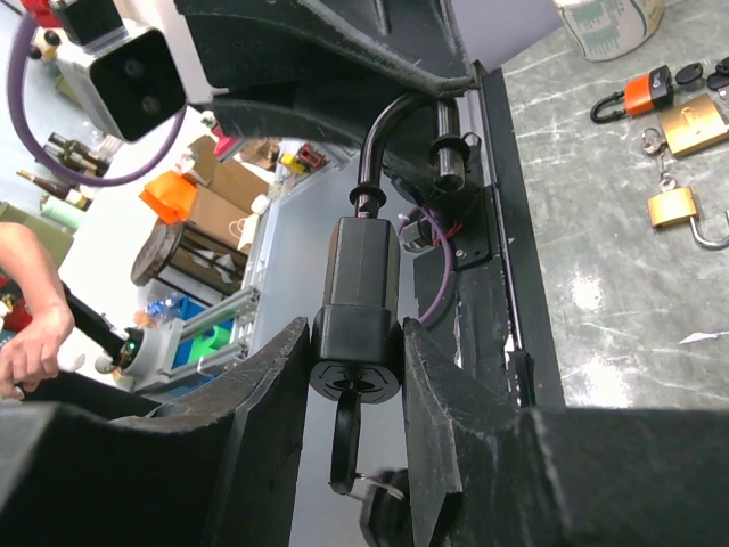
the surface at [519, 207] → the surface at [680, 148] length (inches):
6.8
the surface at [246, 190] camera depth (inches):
109.0
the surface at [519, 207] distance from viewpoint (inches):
21.8
